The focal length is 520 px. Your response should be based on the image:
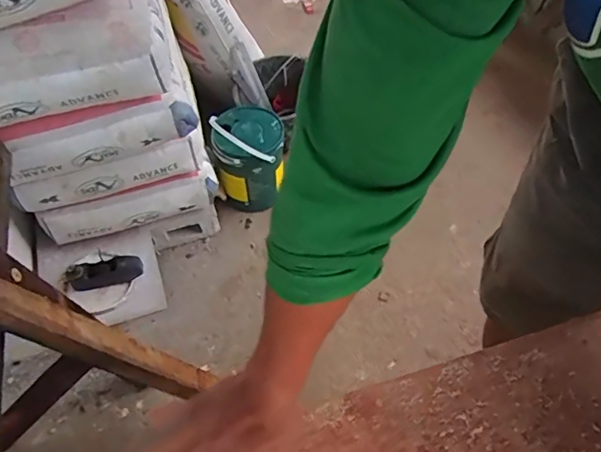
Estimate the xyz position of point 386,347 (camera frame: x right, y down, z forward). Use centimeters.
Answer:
(19.0, 26.8, 114.4)

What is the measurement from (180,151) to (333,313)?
0.718 metres

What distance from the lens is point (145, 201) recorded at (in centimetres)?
114.1

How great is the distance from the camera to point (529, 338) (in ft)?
1.853

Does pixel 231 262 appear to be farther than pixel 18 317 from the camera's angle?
Yes

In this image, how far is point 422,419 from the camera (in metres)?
0.513

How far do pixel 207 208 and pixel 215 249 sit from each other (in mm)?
128

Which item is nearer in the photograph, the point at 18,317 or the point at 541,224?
the point at 541,224

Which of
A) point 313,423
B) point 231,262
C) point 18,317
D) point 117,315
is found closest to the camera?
point 313,423

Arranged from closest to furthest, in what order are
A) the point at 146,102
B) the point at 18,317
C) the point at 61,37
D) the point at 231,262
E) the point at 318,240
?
the point at 318,240, the point at 18,317, the point at 61,37, the point at 146,102, the point at 231,262

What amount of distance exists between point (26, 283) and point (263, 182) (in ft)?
2.261

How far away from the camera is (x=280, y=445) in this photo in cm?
46.3

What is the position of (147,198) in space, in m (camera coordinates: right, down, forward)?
(-0.337, -0.060, 1.138)

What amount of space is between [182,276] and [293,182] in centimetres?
96.6

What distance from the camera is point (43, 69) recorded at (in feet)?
2.591

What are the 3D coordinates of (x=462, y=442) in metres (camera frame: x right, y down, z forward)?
(0.156, 0.209, 0.499)

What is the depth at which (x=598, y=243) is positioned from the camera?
0.528 metres

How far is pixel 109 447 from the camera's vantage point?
1051 mm

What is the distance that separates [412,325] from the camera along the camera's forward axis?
46.25 inches

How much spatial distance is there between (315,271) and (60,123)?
0.703 metres

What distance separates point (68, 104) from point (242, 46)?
648 millimetres

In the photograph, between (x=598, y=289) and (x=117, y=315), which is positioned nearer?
(x=598, y=289)

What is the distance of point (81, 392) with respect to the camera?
3.511 feet
